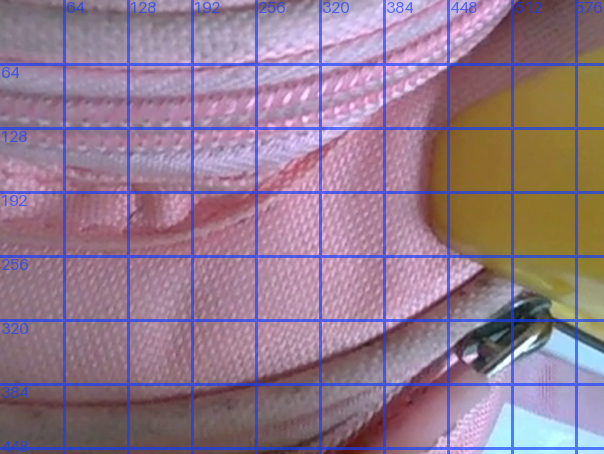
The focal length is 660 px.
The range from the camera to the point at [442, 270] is 8 cm.
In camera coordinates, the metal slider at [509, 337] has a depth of 8 cm.
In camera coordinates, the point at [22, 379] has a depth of 7 cm.
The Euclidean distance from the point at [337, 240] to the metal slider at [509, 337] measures 3 cm.
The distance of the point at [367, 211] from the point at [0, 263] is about 4 cm.
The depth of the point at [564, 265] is 7 cm.
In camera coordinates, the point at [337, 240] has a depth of 7 cm.
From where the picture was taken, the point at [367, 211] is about 8 cm away.
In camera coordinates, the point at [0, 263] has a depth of 7 cm.
